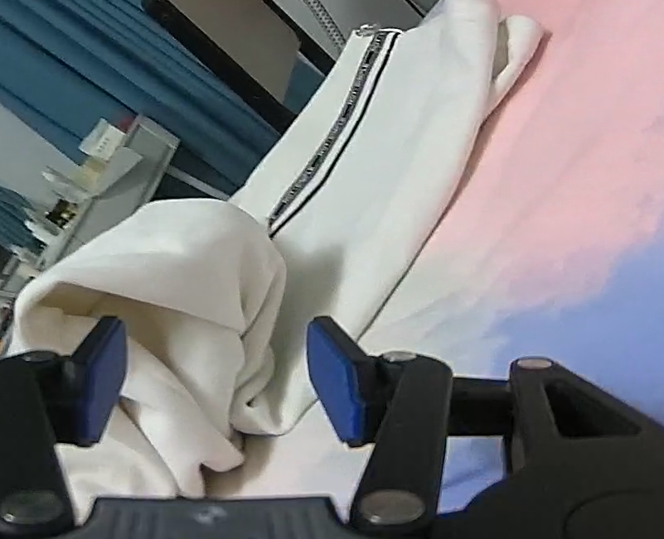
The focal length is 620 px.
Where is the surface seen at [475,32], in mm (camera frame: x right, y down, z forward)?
(103, -158, 397)

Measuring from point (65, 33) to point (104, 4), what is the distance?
190 mm

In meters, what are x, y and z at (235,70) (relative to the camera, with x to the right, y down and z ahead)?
(-0.175, -0.372, 1.107)

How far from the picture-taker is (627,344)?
231 millimetres

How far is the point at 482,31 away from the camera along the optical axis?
393mm

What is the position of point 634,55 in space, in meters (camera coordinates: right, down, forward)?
(0.177, -0.113, 0.308)

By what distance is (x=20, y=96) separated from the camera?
2.004 metres

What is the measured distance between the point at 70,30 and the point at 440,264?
187.9cm

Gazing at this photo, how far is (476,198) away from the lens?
0.382 m

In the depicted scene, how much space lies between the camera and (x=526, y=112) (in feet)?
1.243

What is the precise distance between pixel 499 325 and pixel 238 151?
186.4cm

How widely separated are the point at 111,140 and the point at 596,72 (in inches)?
72.14

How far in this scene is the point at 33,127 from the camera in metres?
2.077

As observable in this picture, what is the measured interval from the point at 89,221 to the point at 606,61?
1.553m

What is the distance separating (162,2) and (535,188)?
90.9 cm

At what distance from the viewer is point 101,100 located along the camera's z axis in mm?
2000

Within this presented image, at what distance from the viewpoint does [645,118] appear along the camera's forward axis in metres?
0.281

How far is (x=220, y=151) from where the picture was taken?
82.07 inches
